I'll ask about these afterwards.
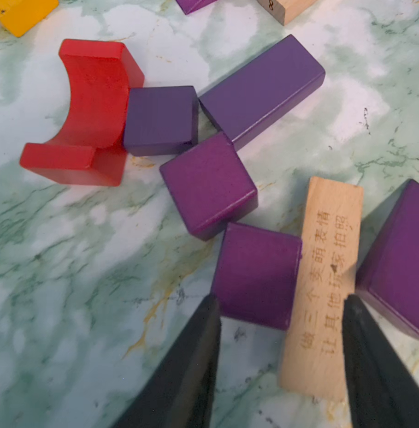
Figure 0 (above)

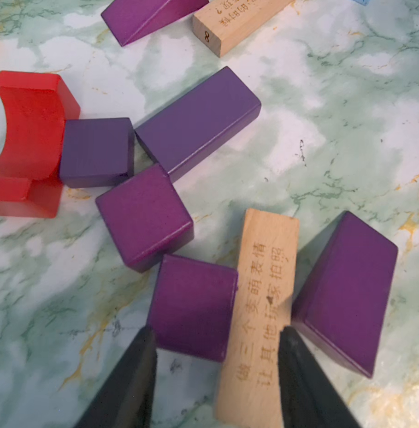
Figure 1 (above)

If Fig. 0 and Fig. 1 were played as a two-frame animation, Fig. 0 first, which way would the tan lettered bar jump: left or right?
Left.

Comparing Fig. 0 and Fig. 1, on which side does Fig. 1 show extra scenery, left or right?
Right.

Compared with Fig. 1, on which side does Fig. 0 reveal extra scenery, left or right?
Left.

